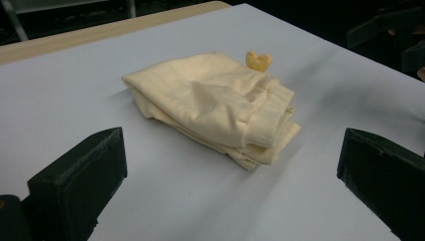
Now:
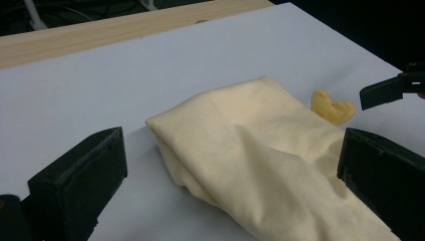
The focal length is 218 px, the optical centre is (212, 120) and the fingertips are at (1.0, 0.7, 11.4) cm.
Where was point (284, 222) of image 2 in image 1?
[209, 114]
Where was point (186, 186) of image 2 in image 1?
[153, 115]
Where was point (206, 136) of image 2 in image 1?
[165, 83]
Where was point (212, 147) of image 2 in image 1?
[169, 89]
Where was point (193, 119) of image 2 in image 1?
[155, 74]
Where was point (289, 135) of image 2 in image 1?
[228, 82]
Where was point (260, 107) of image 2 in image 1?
[208, 69]
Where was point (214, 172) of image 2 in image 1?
[167, 98]
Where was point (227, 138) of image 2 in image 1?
[180, 85]
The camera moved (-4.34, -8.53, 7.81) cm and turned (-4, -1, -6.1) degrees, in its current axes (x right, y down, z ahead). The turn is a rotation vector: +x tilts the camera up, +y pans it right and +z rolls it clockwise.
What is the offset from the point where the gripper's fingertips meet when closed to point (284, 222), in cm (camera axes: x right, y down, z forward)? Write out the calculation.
In image 1: (209, 114)
Lens distortion: small
With the camera's turn undone = (209, 114) rotated by (4, 1, 6.1) degrees = (214, 99)
Disparity in y = 99 − 222 = -123 px
Pixels from centre = 99 − 120 = -21 px
Depth = (focal length × move down − pixels from centre × move ahead) / disparity = (218 × (-8.53) − (-21) × 7.81) / (-123) = (-1859.54 − (-164.01)) / (-123) = -1695.53 / (-123) = 13.8 cm
Right of the camera = (x − centre x) × depth / focal length = (284 − 212) × 13.8 / 218 = 4.6 cm
Down from the camera = (y − centre y) × depth / focal length = (222 − 120) × 13.8 / 218 = 6.5 cm
From the fingertips = (right, down, depth) − fingertips = (4.6, 6.5, 13.8) − (1.0, 0.7, 11.4) = (3.6, 5.8, 2.4) cm
Is that point where the fingertips would close? no
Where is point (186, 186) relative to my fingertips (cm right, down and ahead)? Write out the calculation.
In image 1: (153, 115)
Lens distortion: small
With the camera's turn undone = (153, 115) rotated by (4, 1, 6.1) degrees = (158, 94)
Disparity in y = 94 − 186 = -92 px
Pixels from centre = 94 − 120 = -26 px
Depth = (focal length × move down − pixels from centre × move ahead) / disparity = (218 × (-8.53) − (-26) × 7.81) / (-92) = (-1859.54 − (-203.06)) / (-92) = -1656.48 / (-92) = 18.0 cm
Right of the camera = (x − centre x) × depth / focal length = (186 − 212) × 18.0 / 218 = -2.1 cm
Down from the camera = (y − centre y) × depth / focal length = (186 − 120) × 18.0 / 218 = 5.4 cm
From the fingertips = (right, down, depth) − fingertips = (-2.1, 5.4, 18.0) − (1.0, 0.7, 11.4) = (-3.1, 4.7, 6.6) cm
Is that point where the fingertips would close? no
